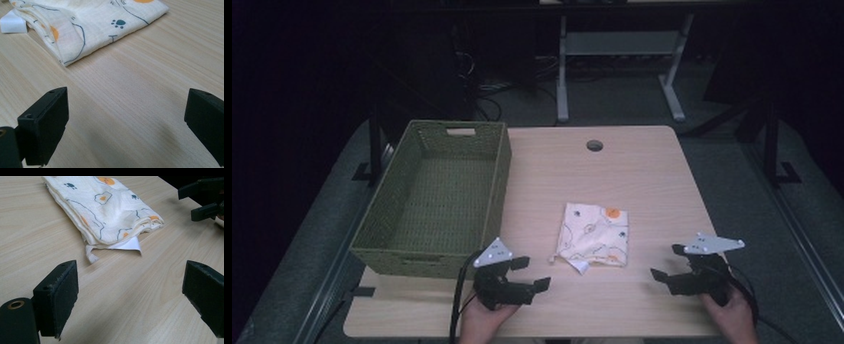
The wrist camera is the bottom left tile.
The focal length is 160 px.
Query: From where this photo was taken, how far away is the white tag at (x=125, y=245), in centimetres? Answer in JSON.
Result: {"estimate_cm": 19.7}
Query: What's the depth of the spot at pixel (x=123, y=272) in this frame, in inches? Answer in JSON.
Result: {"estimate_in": 7.1}
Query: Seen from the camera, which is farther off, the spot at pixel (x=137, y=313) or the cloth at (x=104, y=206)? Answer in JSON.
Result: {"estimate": "cloth at (x=104, y=206)"}
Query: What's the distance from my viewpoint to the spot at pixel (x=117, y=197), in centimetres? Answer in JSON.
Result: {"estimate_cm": 24.0}
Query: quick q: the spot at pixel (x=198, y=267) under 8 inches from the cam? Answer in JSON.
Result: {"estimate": true}
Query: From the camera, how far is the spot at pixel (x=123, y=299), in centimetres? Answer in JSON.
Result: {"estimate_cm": 15.8}
